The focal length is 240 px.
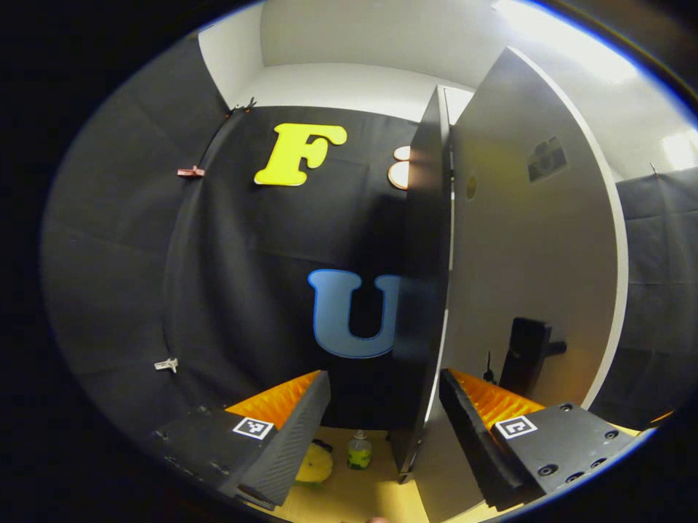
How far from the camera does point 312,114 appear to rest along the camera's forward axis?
2.392 ft

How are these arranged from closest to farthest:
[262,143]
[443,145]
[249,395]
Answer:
1. [443,145]
2. [249,395]
3. [262,143]

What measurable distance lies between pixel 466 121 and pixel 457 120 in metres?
0.053

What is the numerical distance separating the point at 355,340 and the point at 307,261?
0.290m

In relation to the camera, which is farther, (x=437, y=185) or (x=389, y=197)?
(x=389, y=197)

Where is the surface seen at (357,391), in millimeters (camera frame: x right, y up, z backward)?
(11, -462, -627)

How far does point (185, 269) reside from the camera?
61.8 cm

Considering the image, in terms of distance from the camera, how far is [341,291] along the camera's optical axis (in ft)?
2.108

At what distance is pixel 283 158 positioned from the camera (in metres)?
0.699

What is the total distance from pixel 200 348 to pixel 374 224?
0.737 meters

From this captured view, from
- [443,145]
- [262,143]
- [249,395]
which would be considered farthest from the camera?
[262,143]

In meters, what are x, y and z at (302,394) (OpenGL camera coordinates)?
(-0.029, -0.084, -0.109)

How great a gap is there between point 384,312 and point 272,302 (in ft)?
1.075

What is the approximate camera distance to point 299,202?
0.683 metres

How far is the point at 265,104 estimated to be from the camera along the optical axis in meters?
0.734

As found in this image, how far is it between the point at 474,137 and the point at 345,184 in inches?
19.07

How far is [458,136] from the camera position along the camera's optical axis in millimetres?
318

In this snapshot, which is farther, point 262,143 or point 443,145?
point 262,143

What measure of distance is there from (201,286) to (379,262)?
1.887ft

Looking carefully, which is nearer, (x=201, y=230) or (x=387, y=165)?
(x=201, y=230)

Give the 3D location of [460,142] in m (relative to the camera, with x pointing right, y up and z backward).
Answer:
(0.178, 0.232, -0.309)

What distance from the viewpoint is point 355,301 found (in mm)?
655

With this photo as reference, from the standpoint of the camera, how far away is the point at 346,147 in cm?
72.2
